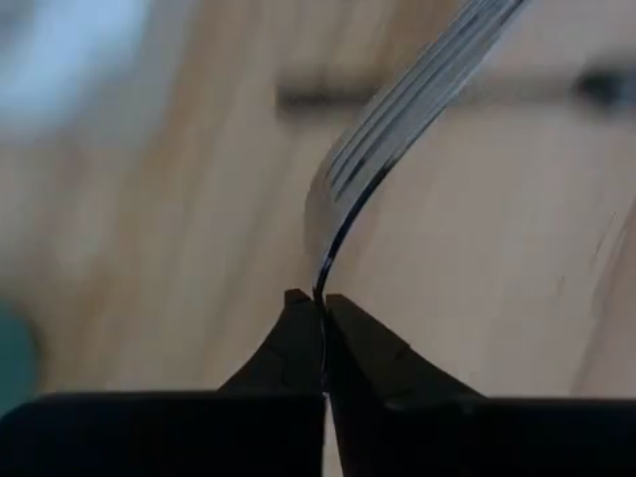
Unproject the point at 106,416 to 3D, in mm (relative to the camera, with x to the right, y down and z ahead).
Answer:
(-17, 15, 34)

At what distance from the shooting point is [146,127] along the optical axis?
20.0 centimetres

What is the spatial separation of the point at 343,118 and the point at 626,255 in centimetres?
14.5

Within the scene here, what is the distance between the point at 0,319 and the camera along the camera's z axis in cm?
17.9

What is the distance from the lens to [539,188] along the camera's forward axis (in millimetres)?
205

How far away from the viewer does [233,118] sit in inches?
7.95

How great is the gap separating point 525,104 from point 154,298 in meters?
0.197

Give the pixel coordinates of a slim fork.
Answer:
[396, 126]

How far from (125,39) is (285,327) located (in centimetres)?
18.2

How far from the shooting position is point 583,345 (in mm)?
204

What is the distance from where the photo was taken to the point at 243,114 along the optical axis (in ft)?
0.663

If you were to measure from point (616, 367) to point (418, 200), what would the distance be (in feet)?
0.393

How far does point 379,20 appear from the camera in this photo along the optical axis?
206 millimetres

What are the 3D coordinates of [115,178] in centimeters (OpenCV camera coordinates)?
(-9.6, -2.9, 19.9)

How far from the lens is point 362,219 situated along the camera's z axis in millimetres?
202
